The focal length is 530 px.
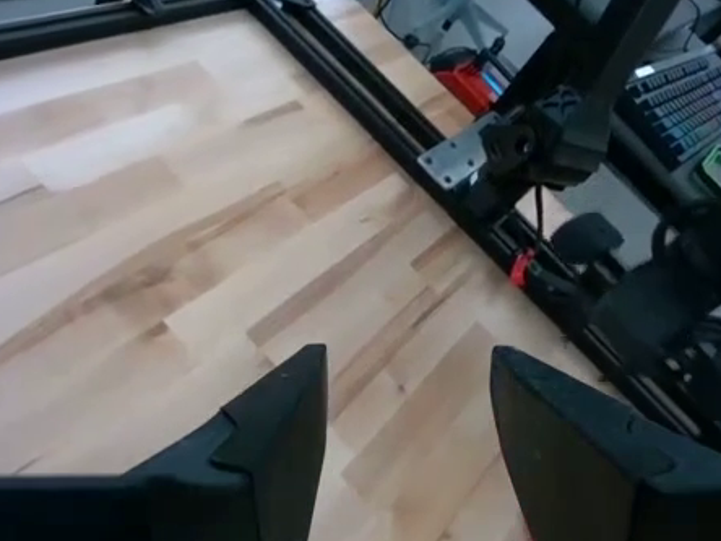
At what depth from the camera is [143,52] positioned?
523 millimetres

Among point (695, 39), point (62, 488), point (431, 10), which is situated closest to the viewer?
point (62, 488)

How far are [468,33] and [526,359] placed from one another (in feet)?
8.710

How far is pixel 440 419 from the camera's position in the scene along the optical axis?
45.3cm

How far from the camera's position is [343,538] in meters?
0.370

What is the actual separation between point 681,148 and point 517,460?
0.800 meters

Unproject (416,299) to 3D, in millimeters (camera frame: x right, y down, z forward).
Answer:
(54, 28, 511)

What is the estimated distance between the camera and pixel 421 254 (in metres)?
0.544

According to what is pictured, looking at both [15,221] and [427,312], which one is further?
[427,312]

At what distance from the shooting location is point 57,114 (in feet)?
1.465

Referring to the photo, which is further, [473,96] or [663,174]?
[473,96]

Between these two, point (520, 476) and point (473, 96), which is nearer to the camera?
point (520, 476)

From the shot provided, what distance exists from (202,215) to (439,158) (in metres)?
0.278

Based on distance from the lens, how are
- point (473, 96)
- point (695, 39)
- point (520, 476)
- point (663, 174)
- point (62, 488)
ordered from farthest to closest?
point (473, 96) > point (695, 39) > point (663, 174) > point (520, 476) > point (62, 488)

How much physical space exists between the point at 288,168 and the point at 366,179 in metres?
0.087

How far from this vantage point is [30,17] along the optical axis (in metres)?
0.471

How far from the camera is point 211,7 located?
0.592 m

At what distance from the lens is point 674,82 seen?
2.742ft

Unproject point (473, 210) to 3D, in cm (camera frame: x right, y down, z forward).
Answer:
(12.4, -6.6, 57.6)

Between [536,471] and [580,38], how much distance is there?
790 mm

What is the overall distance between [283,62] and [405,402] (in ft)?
1.328

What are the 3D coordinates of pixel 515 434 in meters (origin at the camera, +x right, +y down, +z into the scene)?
(0.027, 0.029, 0.092)

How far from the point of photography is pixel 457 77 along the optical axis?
163.6 cm
